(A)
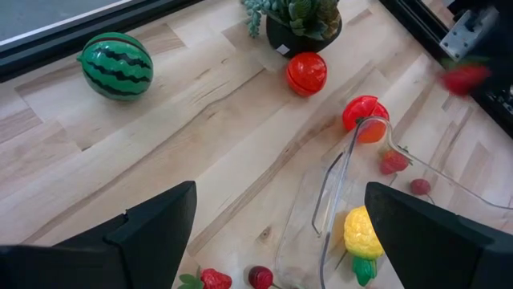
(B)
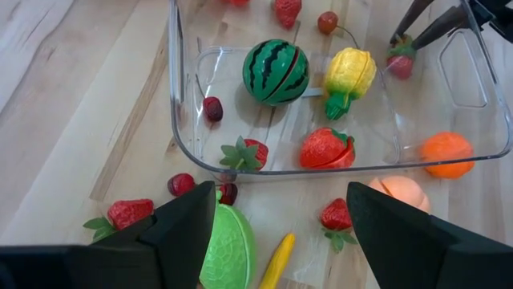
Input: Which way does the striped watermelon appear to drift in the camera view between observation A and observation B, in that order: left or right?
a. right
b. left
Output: a.
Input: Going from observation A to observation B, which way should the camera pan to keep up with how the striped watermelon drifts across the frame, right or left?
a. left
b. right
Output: b.
